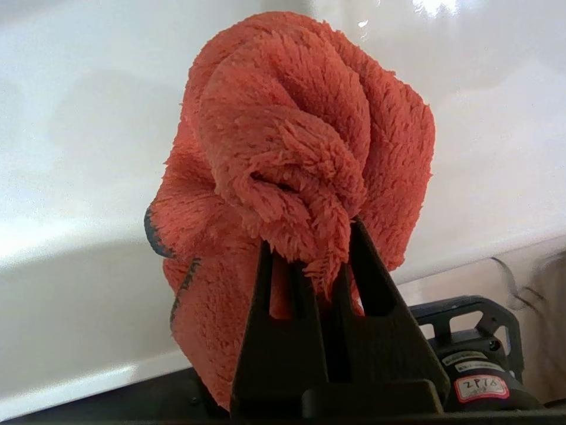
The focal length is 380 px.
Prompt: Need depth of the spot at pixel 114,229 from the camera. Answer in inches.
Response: In this image, the depth of the spot at pixel 114,229 is roughly 11 inches.

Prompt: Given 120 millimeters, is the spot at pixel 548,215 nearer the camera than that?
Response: No.

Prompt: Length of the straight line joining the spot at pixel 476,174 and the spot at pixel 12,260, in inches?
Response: The distance separating the spot at pixel 476,174 and the spot at pixel 12,260 is roughly 14 inches.

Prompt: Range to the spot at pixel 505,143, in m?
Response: The range from the camera to the spot at pixel 505,143 is 0.25 meters.

